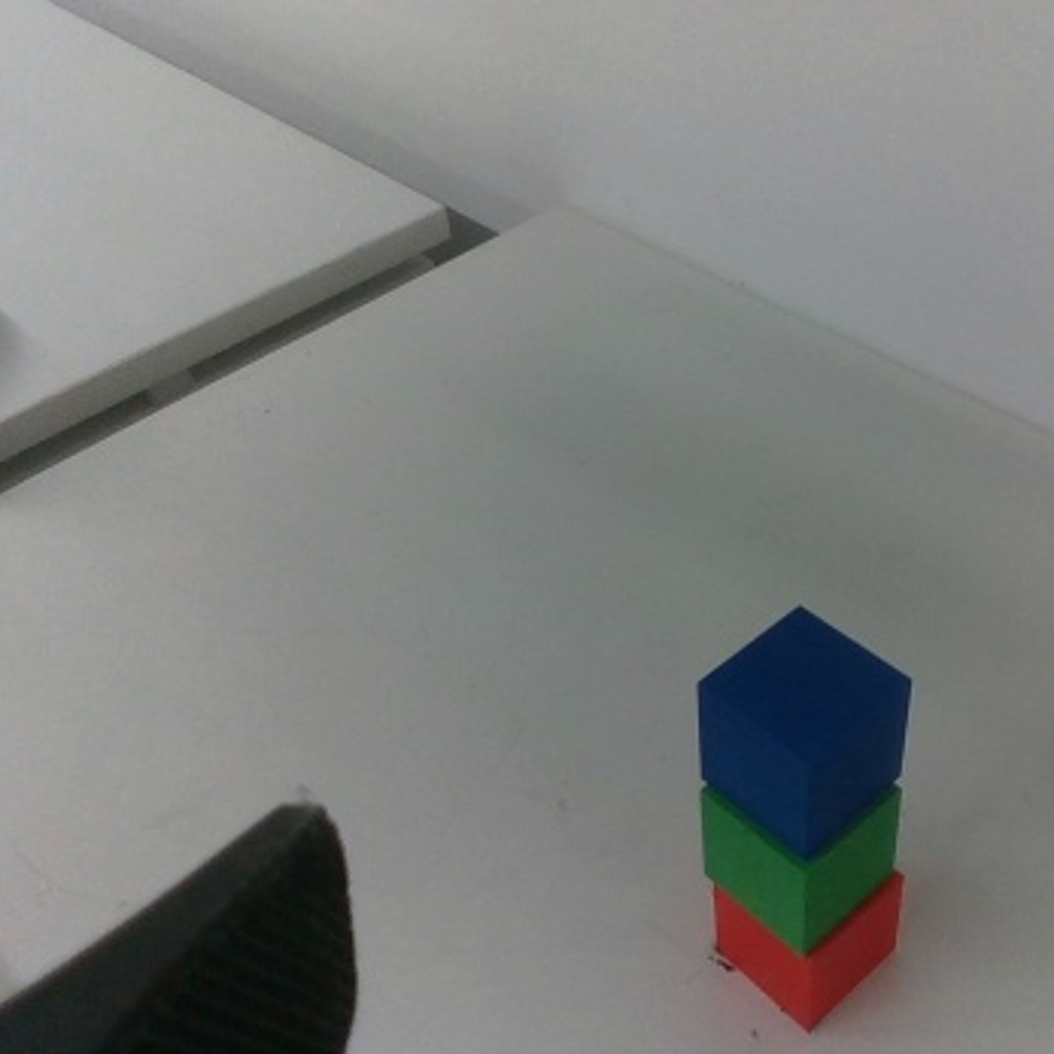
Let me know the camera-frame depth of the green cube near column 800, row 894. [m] ~0.448 m
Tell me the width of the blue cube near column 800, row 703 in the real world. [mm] ~66 mm
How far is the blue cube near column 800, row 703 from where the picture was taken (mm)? ~421 mm
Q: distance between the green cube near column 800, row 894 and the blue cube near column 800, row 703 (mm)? ~70 mm
